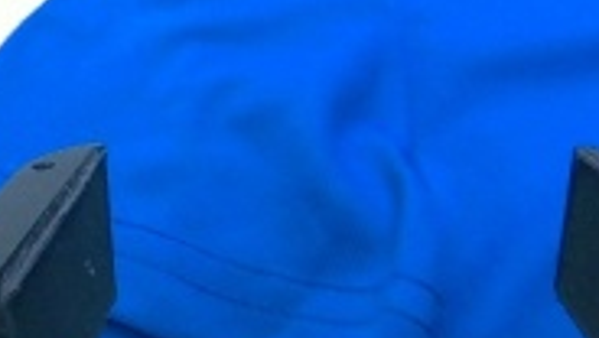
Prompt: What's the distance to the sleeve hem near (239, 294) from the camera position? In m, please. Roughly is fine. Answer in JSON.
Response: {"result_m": 0.13}

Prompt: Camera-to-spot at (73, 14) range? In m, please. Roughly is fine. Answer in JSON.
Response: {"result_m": 0.17}

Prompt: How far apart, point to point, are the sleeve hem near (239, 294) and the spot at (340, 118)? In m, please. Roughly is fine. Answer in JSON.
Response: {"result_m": 0.04}

